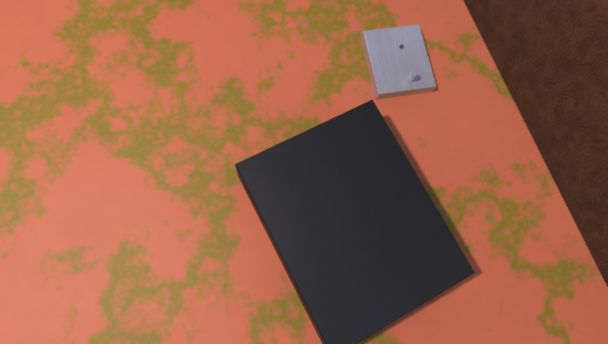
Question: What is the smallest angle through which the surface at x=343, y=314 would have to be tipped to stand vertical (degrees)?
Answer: 90°

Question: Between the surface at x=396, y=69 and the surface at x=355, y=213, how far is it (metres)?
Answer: 0.15 meters

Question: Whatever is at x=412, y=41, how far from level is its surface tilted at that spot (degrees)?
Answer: 0°

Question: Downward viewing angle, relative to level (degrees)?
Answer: 75°

